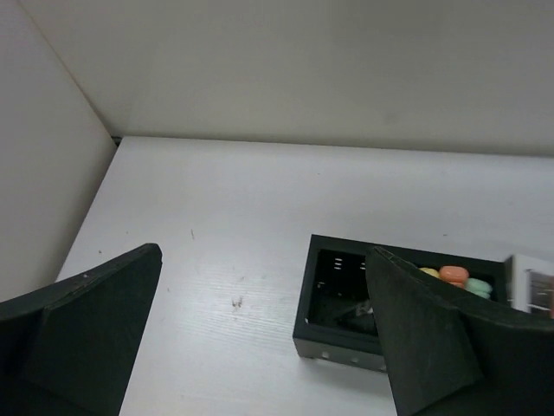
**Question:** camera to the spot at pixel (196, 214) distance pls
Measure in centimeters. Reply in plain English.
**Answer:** Relative to the camera, the spot at pixel (196, 214) sits at a depth of 54.5 centimeters.

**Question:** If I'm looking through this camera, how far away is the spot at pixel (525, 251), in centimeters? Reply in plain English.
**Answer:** The camera sees the spot at pixel (525, 251) at a depth of 46.2 centimeters.

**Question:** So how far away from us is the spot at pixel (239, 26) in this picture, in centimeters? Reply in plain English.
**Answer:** The spot at pixel (239, 26) is at a depth of 42.5 centimeters.

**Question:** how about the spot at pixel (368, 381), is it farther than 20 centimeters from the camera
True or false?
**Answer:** True

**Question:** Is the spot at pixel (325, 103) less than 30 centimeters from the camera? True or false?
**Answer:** False

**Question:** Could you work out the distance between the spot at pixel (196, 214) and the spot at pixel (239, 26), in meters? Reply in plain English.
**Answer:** The distance separating the spot at pixel (196, 214) and the spot at pixel (239, 26) is roughly 0.278 meters.

